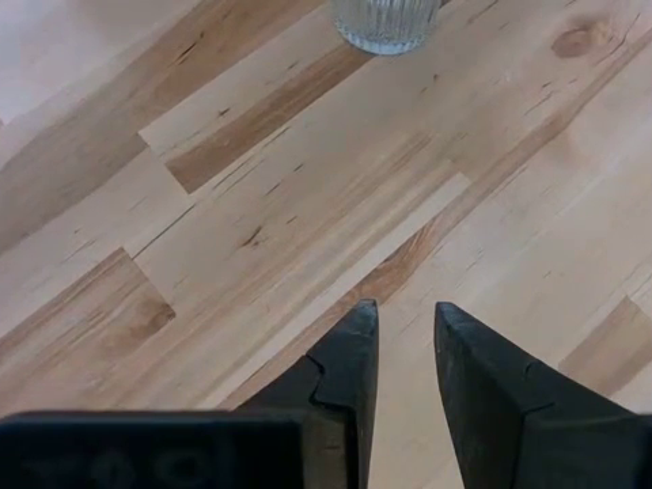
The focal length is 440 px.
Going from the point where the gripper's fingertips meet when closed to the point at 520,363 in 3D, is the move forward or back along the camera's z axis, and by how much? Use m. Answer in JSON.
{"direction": "back", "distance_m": 0.036}

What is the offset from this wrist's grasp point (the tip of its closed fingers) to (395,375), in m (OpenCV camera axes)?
(0.011, 0.041, 0.095)

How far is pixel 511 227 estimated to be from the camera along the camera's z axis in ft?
0.709

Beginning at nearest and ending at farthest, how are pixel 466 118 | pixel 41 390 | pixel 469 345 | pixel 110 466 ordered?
1. pixel 110 466
2. pixel 469 345
3. pixel 41 390
4. pixel 466 118

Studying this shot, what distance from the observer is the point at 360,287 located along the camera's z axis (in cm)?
21.3

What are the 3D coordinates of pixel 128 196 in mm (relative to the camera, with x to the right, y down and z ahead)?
(-97, -24, 227)

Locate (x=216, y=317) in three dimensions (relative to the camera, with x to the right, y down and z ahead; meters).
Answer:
(-0.051, 0.034, 0.212)

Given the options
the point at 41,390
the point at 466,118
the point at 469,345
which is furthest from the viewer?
the point at 466,118

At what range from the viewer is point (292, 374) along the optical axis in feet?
0.232

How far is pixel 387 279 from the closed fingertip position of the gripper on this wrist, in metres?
0.106

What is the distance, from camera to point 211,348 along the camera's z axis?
20.9 centimetres

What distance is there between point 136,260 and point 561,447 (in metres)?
0.206

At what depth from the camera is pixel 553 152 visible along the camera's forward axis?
0.736 feet

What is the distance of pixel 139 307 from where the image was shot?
0.704ft

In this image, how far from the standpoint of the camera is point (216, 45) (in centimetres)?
24.5

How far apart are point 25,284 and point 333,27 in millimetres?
202

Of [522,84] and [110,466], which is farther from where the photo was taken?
[522,84]

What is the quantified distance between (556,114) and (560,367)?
134 millimetres

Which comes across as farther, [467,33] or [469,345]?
[467,33]

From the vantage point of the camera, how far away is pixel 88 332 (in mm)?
213

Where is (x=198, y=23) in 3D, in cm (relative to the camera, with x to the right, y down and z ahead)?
(-6.9, -12.1, 24.8)

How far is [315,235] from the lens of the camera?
219mm

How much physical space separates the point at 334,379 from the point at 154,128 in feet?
0.672

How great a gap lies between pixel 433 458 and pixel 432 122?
166 mm

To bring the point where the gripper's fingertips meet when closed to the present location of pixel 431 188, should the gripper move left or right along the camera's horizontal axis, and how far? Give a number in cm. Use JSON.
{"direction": "right", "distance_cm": 3.3}

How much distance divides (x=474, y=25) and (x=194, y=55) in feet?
0.513
